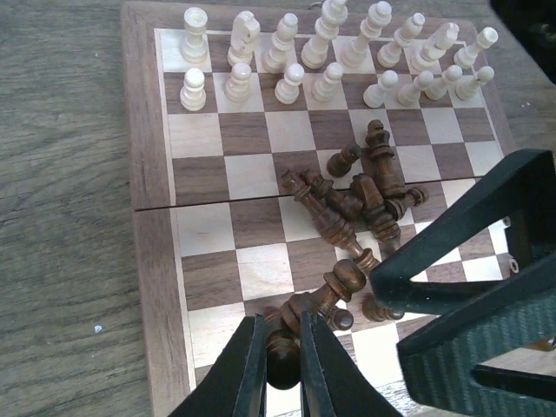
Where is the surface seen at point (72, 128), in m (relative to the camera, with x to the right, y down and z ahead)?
(-0.134, -0.054, 0.217)

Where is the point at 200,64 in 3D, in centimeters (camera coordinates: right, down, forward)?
(-5.3, -9.6, 22.2)

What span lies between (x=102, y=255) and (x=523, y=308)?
207 millimetres

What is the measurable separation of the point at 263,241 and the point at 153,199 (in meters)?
0.068

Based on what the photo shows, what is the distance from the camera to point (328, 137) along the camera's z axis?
0.232 metres

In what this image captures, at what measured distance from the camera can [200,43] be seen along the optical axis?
8.36 inches

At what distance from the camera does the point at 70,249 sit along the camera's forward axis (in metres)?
0.200

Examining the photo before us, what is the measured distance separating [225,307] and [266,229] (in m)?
0.051

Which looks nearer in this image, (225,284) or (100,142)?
(225,284)

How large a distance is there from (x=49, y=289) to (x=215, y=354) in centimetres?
10.3

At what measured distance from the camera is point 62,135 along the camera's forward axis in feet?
0.703

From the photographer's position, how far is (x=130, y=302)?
0.201m

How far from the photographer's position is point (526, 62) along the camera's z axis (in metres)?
0.339

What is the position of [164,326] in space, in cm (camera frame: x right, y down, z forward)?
(-6.2, 6.1, 17.9)

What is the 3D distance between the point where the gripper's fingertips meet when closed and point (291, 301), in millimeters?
13

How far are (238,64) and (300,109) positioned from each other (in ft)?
0.174

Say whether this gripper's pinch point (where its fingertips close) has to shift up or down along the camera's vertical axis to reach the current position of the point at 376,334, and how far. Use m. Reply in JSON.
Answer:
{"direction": "down", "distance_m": 0.040}

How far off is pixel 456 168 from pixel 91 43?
27.6 centimetres

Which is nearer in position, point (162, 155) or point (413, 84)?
point (162, 155)

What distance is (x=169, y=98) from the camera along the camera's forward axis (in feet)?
0.692

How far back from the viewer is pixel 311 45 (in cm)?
23.0

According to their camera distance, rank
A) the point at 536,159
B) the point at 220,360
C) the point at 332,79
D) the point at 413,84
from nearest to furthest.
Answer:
1. the point at 220,360
2. the point at 536,159
3. the point at 332,79
4. the point at 413,84

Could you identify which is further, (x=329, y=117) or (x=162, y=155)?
(x=329, y=117)

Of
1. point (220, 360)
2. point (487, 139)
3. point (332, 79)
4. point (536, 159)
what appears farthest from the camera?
point (487, 139)

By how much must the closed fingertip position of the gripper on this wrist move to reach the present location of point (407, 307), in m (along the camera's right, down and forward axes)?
(0.048, 0.002, 0.035)

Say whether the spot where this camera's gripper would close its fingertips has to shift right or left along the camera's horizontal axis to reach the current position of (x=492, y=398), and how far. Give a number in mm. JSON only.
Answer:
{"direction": "right", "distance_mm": 48}

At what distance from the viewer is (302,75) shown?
0.688 feet
